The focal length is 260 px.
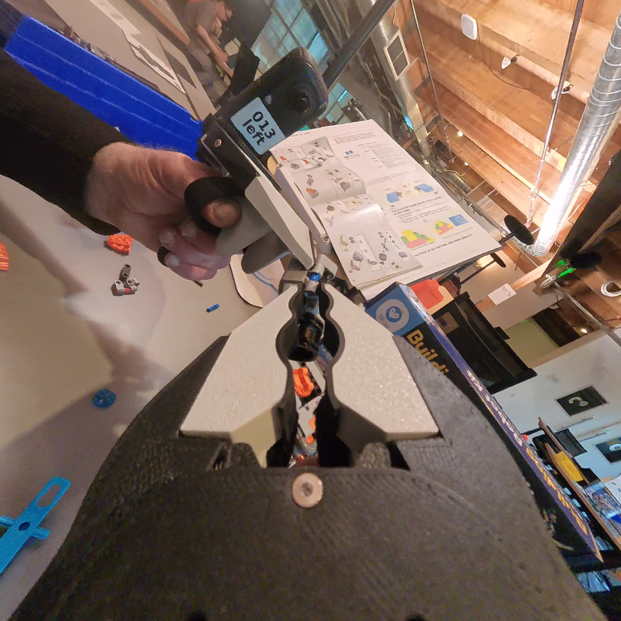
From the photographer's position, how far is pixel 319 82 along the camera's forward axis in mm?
204

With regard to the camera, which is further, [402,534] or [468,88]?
[468,88]

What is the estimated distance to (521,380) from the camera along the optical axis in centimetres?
106.2

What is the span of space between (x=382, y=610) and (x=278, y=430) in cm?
4.1

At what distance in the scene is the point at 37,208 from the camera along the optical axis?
0.960 ft

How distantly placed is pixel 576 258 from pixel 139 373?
703.6 centimetres

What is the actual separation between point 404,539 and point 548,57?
4.433 metres

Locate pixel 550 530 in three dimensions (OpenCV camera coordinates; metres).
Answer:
(0.231, 0.212, 0.251)

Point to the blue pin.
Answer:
[314,276]

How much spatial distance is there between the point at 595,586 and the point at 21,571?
5.769m

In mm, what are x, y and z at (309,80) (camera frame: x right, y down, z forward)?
(-1, -177, 201)

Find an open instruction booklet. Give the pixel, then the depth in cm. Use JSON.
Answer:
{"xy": [386, 201], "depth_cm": 49.0}

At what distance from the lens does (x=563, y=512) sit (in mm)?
247

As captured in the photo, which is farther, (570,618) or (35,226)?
(35,226)

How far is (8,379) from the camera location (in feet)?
0.645

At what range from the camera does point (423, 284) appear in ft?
5.374

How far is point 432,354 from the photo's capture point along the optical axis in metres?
0.324

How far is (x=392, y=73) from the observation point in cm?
484.0

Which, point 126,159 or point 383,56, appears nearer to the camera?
point 126,159
